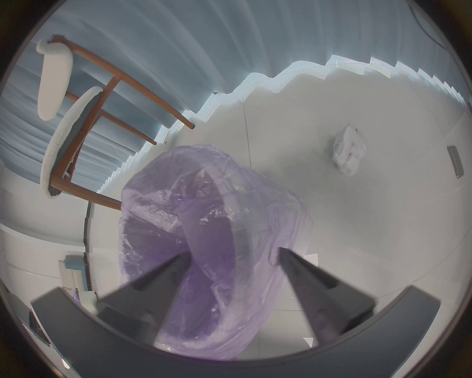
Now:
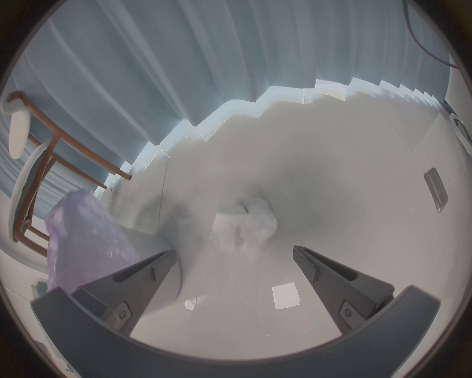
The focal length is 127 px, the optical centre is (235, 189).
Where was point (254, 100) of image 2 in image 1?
[324, 63]
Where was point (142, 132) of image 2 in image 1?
[217, 79]
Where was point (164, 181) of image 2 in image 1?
[247, 122]
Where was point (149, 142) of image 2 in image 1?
[213, 93]
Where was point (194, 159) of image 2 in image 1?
[277, 104]
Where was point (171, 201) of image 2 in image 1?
[262, 136]
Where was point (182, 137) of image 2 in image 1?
[254, 88]
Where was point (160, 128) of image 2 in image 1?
[234, 76]
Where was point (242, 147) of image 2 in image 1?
[323, 97]
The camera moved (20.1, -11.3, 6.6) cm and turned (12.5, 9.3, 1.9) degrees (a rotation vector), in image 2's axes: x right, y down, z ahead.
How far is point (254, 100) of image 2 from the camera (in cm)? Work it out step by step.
In image 1: (324, 63)
Lens distortion: too large to triangulate
Depth ≈ 37.9 cm
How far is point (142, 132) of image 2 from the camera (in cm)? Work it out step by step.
In image 1: (217, 79)
Lens distortion: too large to triangulate
Depth ≈ 39.2 cm
